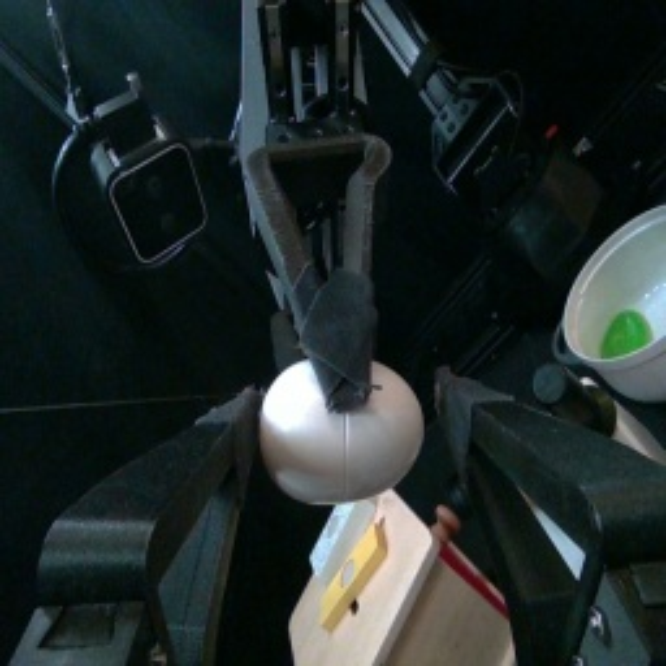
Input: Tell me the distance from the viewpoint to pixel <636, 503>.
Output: Around 3 in.
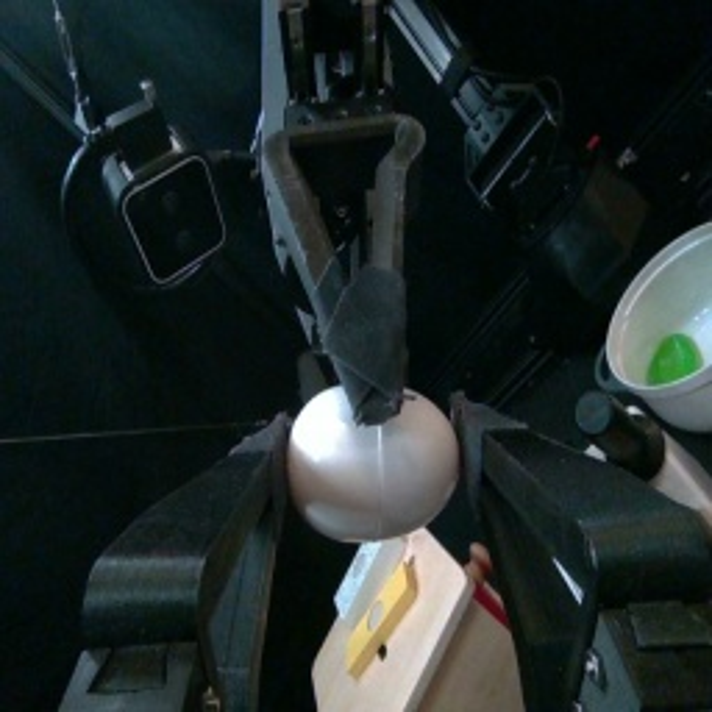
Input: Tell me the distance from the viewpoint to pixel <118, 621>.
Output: Around 3 in.
